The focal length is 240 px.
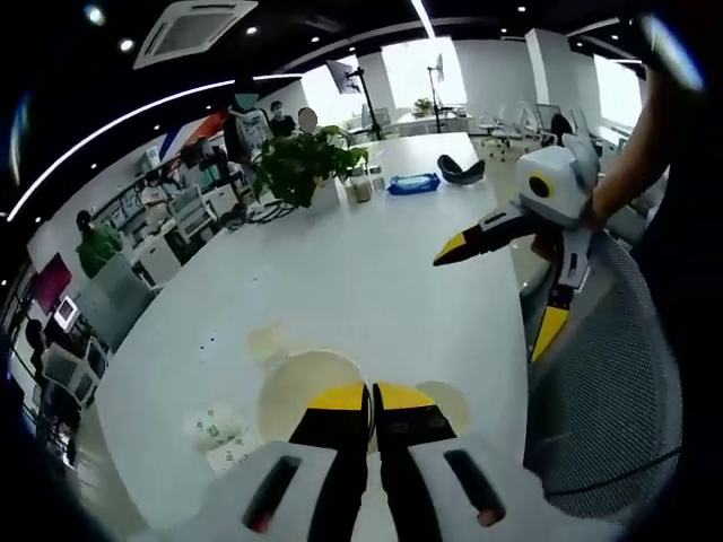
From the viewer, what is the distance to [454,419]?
162 mm

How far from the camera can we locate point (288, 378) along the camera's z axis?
12.0 cm

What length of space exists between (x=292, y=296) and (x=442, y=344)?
1.059ft

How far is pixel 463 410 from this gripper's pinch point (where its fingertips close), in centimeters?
11.7

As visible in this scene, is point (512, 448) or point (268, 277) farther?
point (268, 277)

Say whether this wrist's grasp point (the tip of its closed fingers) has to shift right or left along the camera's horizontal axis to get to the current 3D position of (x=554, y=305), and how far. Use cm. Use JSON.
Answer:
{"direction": "right", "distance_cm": 16.5}

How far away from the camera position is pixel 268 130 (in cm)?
139.1

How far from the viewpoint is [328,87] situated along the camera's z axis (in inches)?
175.45

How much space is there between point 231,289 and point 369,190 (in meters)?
0.548

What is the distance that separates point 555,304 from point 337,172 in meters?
0.737

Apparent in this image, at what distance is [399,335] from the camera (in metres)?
0.356

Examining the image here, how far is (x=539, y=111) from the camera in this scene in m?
1.672

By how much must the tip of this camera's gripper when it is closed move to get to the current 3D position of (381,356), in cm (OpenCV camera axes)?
(2.3, 7.7, 21.3)

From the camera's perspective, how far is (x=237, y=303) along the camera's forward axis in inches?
20.63

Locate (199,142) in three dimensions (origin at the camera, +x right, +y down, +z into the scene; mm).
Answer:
(-2779, -2103, 2796)

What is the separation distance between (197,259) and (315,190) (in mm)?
618

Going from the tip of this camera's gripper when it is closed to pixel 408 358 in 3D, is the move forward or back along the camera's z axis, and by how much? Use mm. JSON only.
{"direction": "forward", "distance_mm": 198}

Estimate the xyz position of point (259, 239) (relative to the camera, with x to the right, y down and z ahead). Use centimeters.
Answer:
(-38.1, -10.6, 77.7)

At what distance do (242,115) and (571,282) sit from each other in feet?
5.941

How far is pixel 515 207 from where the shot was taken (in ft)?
0.744

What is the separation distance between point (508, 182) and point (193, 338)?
10.463 ft

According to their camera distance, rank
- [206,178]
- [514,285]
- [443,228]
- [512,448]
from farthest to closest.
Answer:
[206,178]
[443,228]
[514,285]
[512,448]

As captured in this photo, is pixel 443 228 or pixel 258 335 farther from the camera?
pixel 443 228

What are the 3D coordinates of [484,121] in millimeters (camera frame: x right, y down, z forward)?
(2458, -3131, 3873)

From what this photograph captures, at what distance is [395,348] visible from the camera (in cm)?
34.1

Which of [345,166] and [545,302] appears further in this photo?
[345,166]

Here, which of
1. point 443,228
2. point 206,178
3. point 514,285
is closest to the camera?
point 514,285
